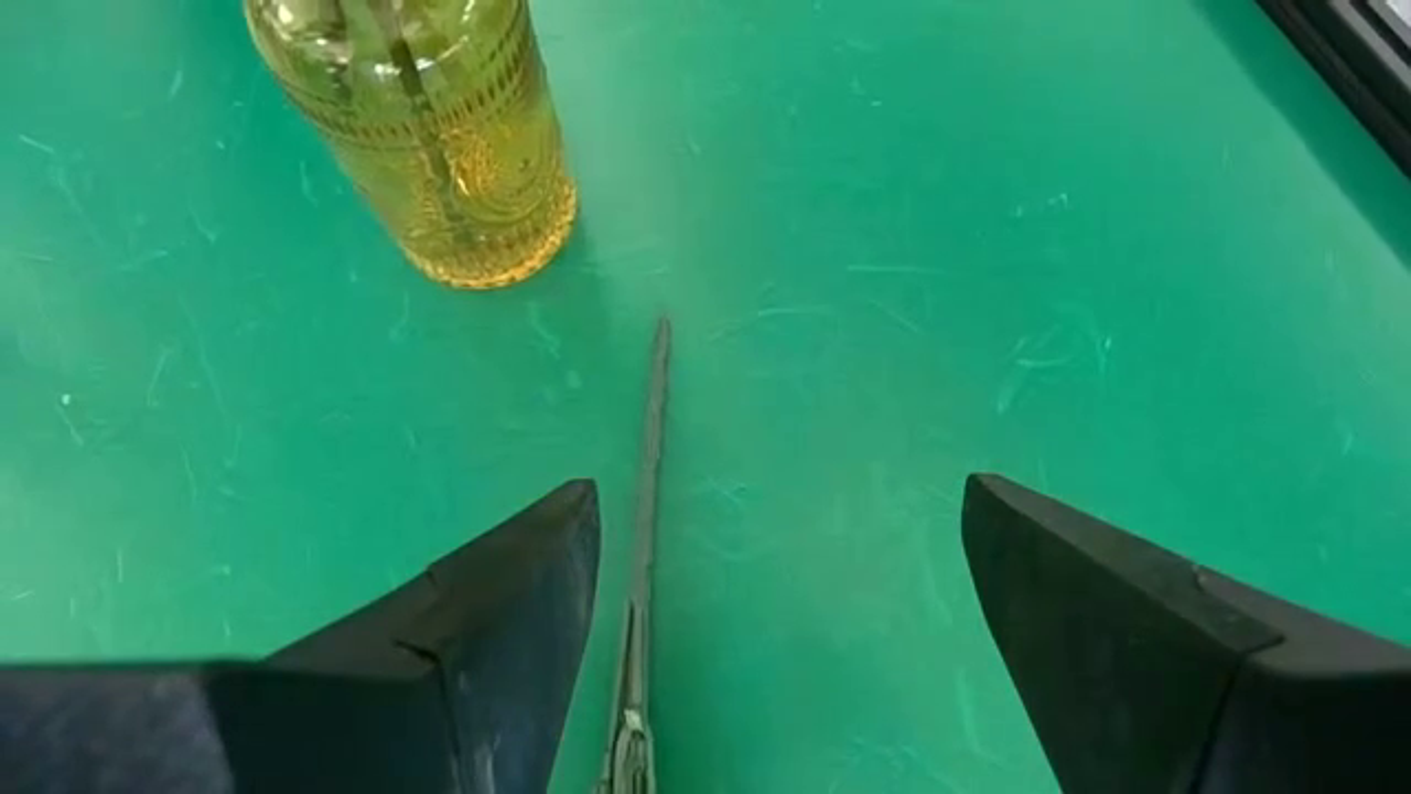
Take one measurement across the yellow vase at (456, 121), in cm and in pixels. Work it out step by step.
Physical size: about 5.6 cm
Edge pixels: (336, 154), (549, 97)
Size in the image = sqrt((549 - 336)^2 + (154 - 97)^2) = 220 px
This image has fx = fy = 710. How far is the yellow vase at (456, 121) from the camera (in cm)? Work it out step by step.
Depth = focal length * physical size / size in the image = 710 * 5.6 / 220 = 18.1 cm
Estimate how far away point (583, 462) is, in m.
0.220
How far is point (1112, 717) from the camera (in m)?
0.072
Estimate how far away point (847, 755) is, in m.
0.192
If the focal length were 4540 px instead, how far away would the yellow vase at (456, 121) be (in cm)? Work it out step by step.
Depth = focal length * physical size / size in the image = 4540 * 5.6 / 220 = 115.6 cm
